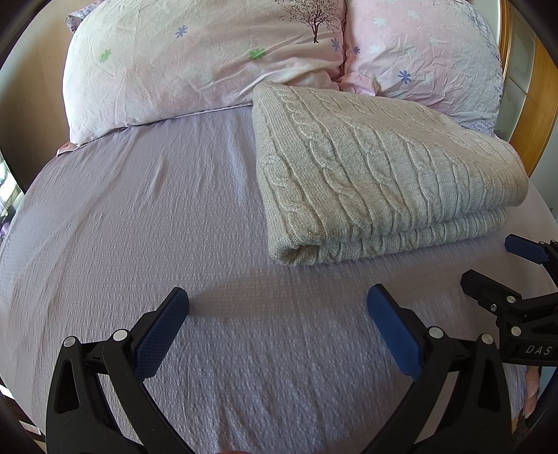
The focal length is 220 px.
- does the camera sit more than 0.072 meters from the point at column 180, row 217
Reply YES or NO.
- YES.
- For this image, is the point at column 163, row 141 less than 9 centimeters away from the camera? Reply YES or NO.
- NO.
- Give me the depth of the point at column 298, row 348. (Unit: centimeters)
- About 9.5 centimeters.
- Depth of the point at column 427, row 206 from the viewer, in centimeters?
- About 10.4 centimeters.
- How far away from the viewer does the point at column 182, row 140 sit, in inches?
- About 8.3 inches.
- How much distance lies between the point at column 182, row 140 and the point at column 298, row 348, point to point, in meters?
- About 0.228 meters.
